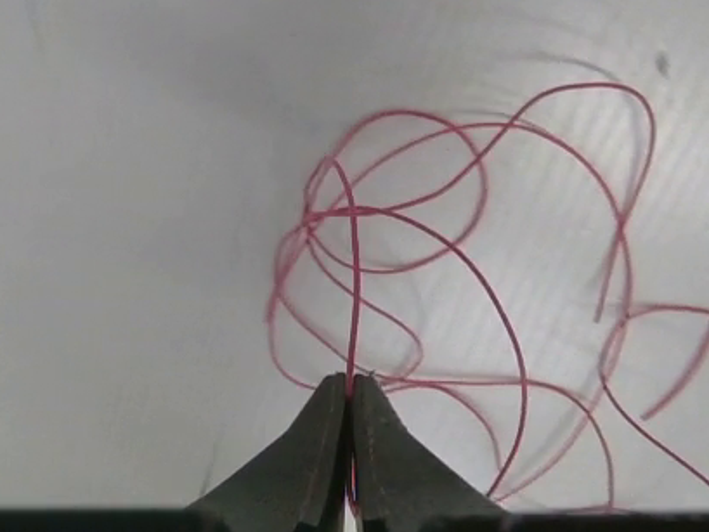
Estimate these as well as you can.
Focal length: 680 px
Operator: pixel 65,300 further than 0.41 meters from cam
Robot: No.
